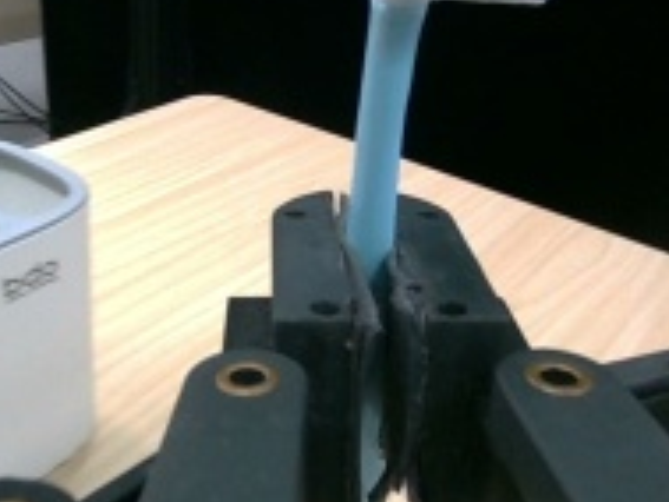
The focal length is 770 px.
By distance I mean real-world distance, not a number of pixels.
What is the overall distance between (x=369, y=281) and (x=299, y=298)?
0.014 metres

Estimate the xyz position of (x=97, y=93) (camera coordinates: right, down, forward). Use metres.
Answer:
(-0.480, -0.318, 1.512)

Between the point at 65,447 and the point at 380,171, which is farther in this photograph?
the point at 65,447

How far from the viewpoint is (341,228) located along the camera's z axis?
0.109m

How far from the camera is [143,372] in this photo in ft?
1.159

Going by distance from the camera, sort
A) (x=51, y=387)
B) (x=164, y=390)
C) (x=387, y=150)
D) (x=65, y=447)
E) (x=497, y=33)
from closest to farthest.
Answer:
(x=387, y=150) < (x=51, y=387) < (x=65, y=447) < (x=164, y=390) < (x=497, y=33)

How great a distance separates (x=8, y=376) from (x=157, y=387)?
0.101 m

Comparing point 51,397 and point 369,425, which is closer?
point 369,425

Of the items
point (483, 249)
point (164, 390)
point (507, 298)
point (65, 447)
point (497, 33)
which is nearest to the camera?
point (65, 447)

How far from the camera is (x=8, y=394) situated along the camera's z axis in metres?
0.255

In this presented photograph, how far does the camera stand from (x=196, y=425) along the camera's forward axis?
0.217 ft

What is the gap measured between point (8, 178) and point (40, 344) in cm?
6.7

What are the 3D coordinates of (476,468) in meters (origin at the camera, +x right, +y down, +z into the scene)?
(0.015, 0.023, 0.085)

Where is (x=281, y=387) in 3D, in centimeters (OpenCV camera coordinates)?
(-0.5, 1.3, 7.3)

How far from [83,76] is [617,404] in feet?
5.067

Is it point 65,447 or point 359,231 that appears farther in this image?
point 65,447

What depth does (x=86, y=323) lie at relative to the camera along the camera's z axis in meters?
0.277

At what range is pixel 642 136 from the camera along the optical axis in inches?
40.84

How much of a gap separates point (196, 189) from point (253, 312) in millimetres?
431

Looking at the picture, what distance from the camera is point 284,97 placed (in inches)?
54.95

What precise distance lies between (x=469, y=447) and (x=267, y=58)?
1.360m

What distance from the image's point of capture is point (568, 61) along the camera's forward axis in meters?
1.057

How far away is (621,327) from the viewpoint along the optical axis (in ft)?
1.380
